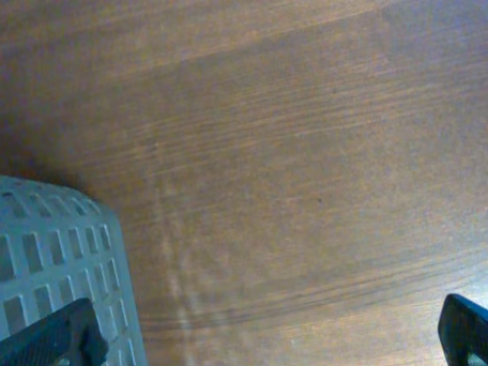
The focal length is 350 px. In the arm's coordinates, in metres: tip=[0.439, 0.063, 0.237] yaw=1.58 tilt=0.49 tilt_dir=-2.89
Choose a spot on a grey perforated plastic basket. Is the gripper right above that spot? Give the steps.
Grey perforated plastic basket: pixel (26, 247)
Spot straight below the gripper: (302, 234)
Error right in the image ≈ -0.165 m
Error up in the image ≈ 0.002 m
Image right, in the arm's axes = (cos(yaw), sin(yaw)) = (cos(1.58), sin(1.58)) = (-0.009, 1.000)
Image up, in the arm's axes = (-sin(yaw), cos(yaw)) = (-1.000, -0.009)
Move = error right × image right + error up × image up = -0.165 × (-0.009, 1.000) + 0.002 × (-1.000, -0.009) = (-0.001, -0.165) m
Target = tip + move = (0.439, 0.063) + (-0.001, -0.165) = (0.438, -0.102) m
Length of the move = √((-0.001)² + (-0.165)²) = 0.165 m
Lined up (within 0.02 m)? 0.165 ≥ 0.02, so no
